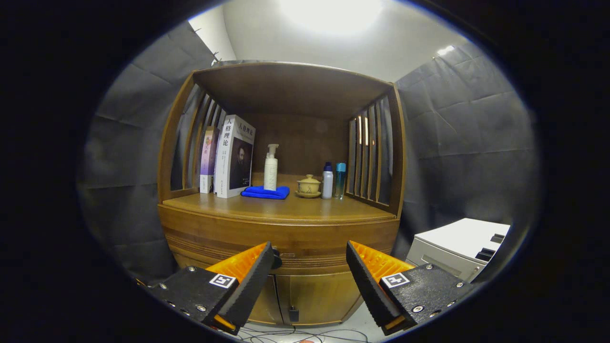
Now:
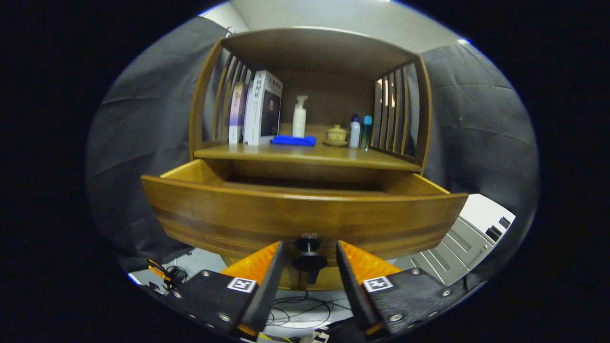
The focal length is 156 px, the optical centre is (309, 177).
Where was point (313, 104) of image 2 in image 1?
[286, 151]
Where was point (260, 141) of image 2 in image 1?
[229, 195]
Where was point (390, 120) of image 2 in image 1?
[364, 161]
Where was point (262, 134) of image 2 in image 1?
[231, 187]
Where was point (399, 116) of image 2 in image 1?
[373, 157]
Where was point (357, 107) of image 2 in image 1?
[331, 152]
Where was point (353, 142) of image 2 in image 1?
[327, 192]
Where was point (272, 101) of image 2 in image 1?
[243, 149]
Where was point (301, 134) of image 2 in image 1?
[272, 186]
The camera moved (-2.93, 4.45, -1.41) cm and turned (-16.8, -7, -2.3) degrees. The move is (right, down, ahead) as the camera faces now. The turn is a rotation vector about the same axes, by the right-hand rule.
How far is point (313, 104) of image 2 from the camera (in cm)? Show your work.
In image 1: (286, 151)
Lens distortion: too large to triangulate
Depth: about 58.2 cm
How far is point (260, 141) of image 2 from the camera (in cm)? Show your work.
In image 1: (229, 195)
Lens distortion: too large to triangulate
Depth: about 42.9 cm
